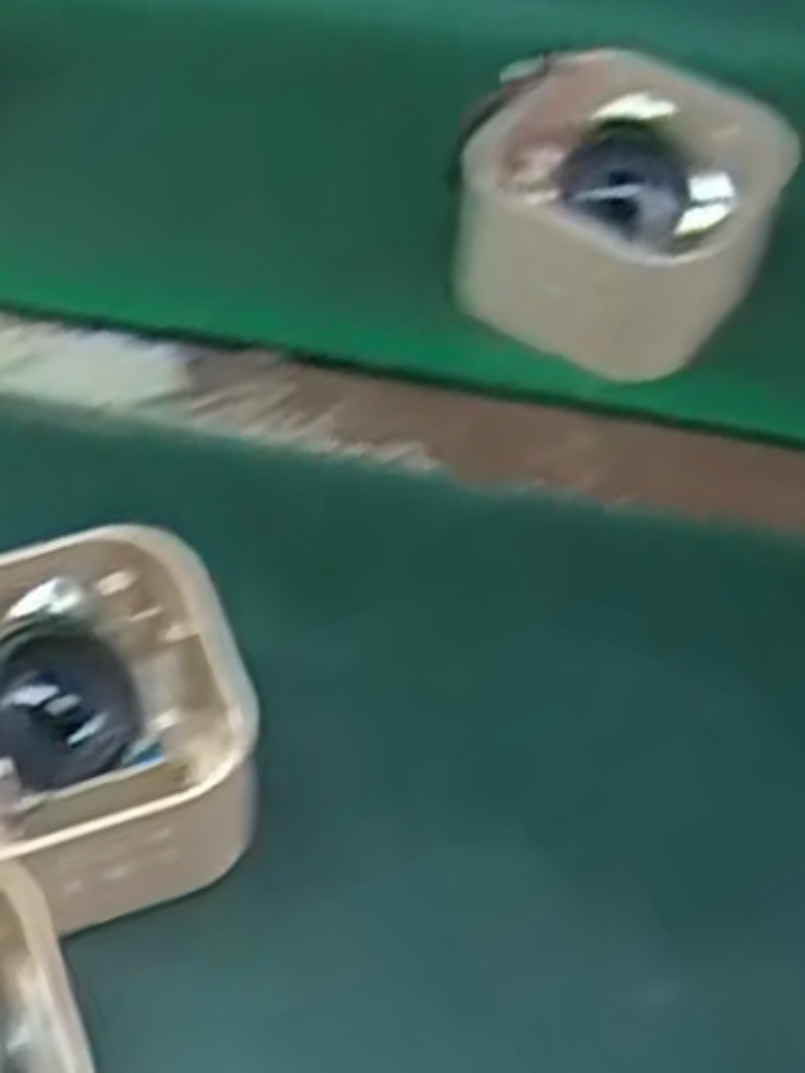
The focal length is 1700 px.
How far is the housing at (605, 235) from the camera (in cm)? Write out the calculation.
Endpoints: (460, 147), (759, 268)
Actual size ≈ 11.0 cm
Size in the image = √((759 - 460)² + (268 - 147)²) = 323 px
Distance from the camera = focal length × actual size / size in the image = 1700 × 11.0 / 323 = 57.9 cm
